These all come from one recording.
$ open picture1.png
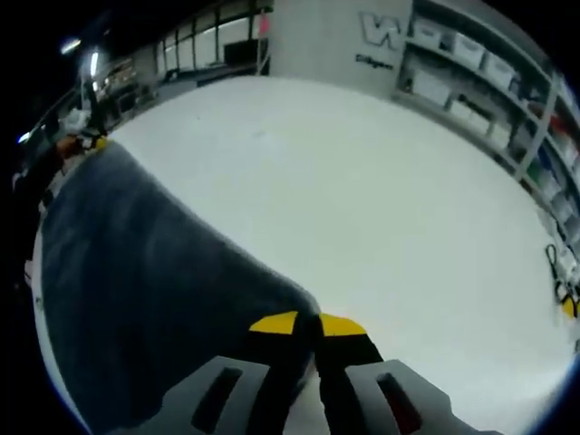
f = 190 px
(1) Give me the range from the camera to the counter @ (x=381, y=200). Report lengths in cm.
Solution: approximately 20.4 centimetres
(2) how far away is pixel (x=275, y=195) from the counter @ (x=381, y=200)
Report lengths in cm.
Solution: approximately 11.7 centimetres
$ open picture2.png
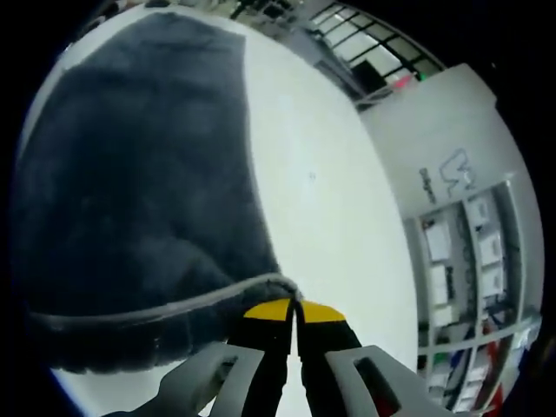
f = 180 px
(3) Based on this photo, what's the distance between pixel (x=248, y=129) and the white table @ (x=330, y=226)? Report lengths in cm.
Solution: approximately 19.4 centimetres
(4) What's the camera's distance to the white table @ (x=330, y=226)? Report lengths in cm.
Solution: approximately 29.3 centimetres
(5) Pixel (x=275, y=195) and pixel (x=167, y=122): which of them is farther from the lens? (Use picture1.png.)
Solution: pixel (x=167, y=122)
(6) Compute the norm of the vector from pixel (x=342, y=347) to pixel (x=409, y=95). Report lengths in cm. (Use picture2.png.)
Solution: approximately 297.8 centimetres
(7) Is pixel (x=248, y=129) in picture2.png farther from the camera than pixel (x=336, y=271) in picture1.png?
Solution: yep
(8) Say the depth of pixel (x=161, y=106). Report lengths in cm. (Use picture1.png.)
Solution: approximately 49.5 centimetres
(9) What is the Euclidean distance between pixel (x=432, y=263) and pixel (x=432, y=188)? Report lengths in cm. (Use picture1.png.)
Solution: approximately 13.8 centimetres
